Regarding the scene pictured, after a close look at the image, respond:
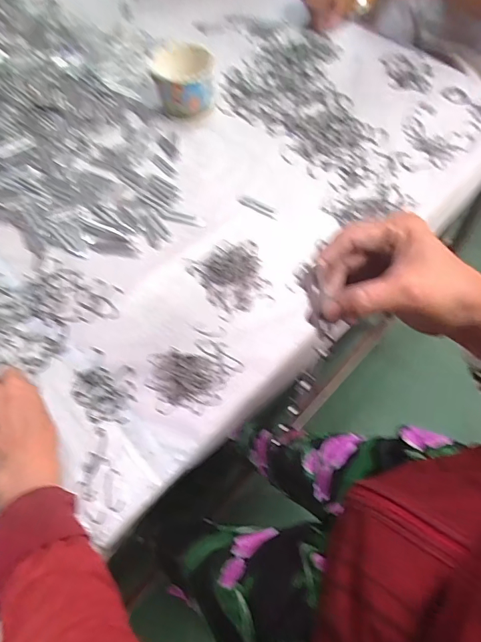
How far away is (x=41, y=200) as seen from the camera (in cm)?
59.6

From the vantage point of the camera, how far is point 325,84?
71.0 cm

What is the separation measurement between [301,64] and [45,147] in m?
0.441

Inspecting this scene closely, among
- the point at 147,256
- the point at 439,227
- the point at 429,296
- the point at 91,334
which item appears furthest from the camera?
the point at 439,227

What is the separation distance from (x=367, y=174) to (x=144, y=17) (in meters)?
0.546

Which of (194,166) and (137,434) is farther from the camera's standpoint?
(194,166)

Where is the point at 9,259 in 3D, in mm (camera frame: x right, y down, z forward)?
(-298, -79, 552)

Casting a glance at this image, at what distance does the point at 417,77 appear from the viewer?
0.727 meters

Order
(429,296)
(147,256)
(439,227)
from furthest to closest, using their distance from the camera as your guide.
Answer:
(439,227)
(147,256)
(429,296)

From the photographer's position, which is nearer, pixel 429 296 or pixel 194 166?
pixel 429 296

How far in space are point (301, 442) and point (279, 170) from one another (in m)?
0.451

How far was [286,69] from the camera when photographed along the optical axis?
73.5 cm

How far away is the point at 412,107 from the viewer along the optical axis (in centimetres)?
68.4

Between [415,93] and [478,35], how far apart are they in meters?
0.223

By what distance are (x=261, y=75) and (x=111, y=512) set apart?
693 mm

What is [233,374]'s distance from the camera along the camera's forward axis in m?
0.472

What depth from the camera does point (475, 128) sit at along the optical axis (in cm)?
66.7

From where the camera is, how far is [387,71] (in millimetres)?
728

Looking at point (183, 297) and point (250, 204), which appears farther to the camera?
point (250, 204)

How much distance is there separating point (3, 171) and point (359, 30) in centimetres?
64.3

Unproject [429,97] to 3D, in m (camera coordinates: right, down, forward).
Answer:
(0.309, -0.364, 0.700)

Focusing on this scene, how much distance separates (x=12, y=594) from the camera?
27.3cm

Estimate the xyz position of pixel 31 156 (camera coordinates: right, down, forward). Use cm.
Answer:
(-30.4, -23.8, 62.3)
